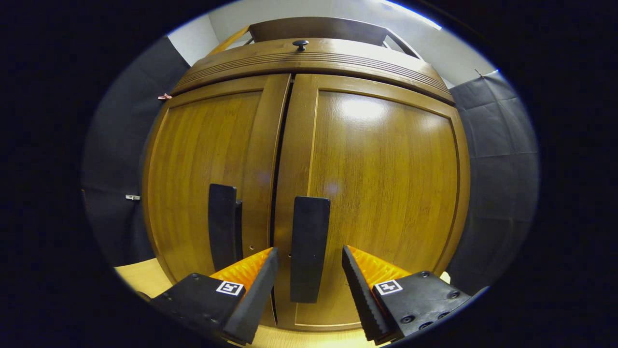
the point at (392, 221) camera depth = 15.1 cm
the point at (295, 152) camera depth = 16.2 cm
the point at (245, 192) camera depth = 16.4 cm
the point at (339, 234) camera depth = 15.4 cm
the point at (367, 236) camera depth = 15.2 cm
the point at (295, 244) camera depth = 12.1 cm
